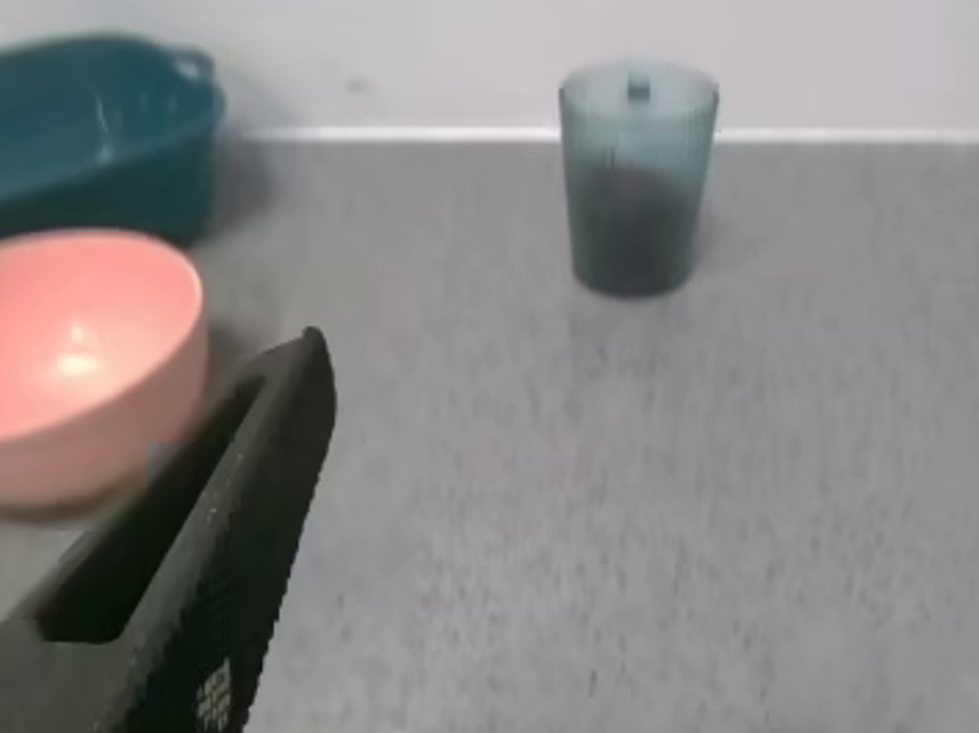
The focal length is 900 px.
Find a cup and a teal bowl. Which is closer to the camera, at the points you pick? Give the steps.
Cup: at (637, 178), depth ≈ 46.4 cm
Teal bowl: at (15, 145), depth ≈ 59.7 cm
Compare the depths: 46.4 < 59.7
Closer to the camera: cup
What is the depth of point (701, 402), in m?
0.452
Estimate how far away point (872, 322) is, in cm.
50.5
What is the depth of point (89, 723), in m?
0.069
